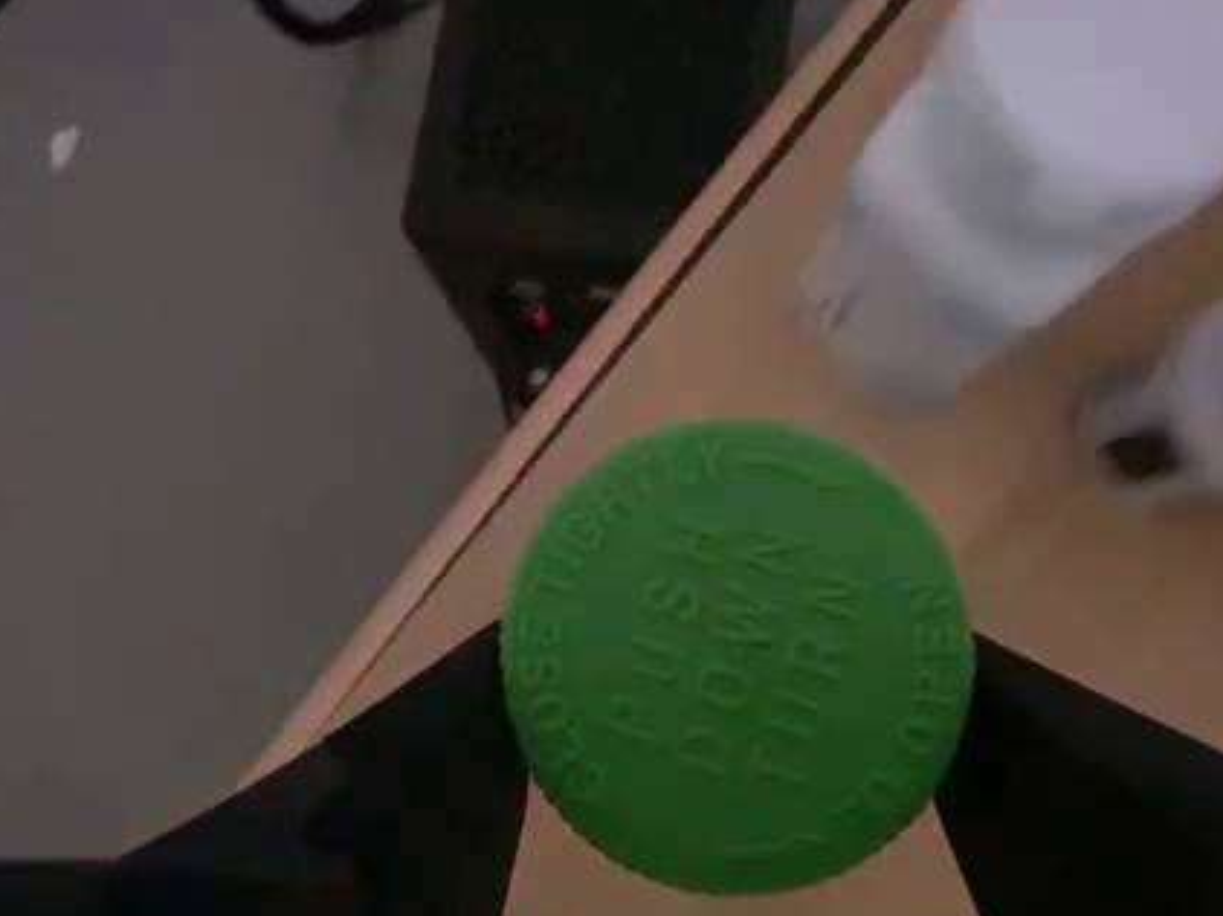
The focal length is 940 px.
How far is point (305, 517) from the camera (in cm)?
109.1
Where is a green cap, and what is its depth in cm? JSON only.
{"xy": [737, 639], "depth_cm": 8.4}
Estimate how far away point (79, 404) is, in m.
1.103
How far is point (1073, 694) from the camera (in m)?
0.083
